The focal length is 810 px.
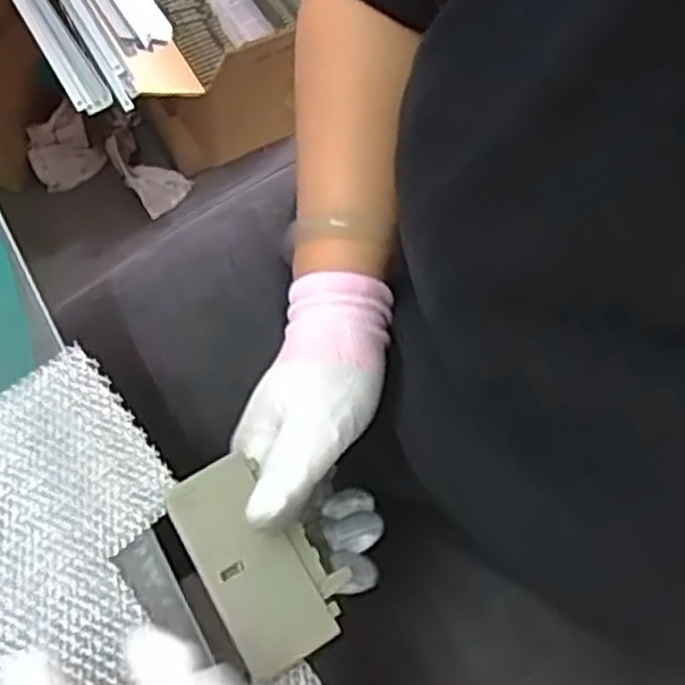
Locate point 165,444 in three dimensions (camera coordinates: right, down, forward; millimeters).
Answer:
(-120, 64, 544)

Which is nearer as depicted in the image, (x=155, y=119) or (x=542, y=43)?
(x=542, y=43)

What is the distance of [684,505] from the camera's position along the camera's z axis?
0.245m

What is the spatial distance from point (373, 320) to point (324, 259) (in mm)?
41

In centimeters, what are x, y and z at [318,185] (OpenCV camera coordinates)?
(-1.4, -8.5, 42.4)

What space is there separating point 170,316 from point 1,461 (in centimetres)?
20.4

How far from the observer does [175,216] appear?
1.196 meters

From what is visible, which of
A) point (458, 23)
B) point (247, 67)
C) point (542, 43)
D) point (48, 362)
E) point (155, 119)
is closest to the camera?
point (542, 43)

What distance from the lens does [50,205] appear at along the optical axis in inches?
47.75

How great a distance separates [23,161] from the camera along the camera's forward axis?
114.8cm

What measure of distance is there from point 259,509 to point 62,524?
0.292 feet

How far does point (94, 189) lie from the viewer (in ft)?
4.049

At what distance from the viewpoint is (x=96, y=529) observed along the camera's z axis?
1.203 feet

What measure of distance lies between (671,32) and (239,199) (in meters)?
0.421

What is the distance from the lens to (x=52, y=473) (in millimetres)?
368

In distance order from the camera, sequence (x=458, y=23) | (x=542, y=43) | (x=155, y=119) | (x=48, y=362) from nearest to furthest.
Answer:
(x=542, y=43) < (x=458, y=23) < (x=48, y=362) < (x=155, y=119)

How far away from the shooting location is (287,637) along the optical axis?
0.364 meters

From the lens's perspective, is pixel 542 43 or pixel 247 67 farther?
pixel 247 67

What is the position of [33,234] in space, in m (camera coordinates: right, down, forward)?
(-0.490, -0.171, 1.214)

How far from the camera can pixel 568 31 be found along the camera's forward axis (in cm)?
24.4

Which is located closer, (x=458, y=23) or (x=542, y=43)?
(x=542, y=43)

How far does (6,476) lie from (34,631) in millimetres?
65
